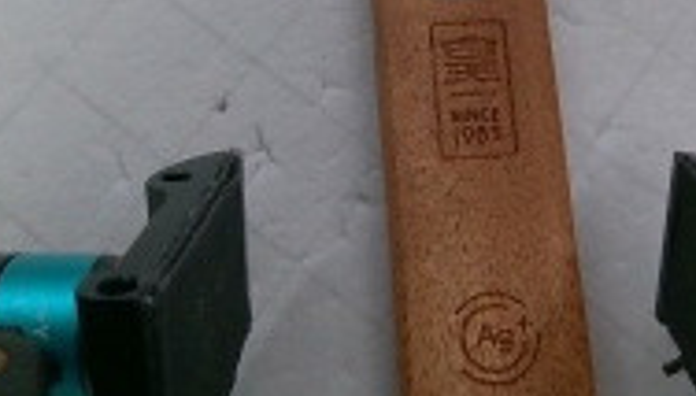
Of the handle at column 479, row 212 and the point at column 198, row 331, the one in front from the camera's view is the point at column 198, row 331.
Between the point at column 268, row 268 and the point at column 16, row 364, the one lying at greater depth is the point at column 268, row 268.
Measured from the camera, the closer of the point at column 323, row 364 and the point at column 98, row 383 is the point at column 98, row 383.
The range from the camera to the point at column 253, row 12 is 0.124 m.
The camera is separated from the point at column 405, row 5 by 0.114 m.
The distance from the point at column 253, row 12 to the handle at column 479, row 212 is 0.047 m.
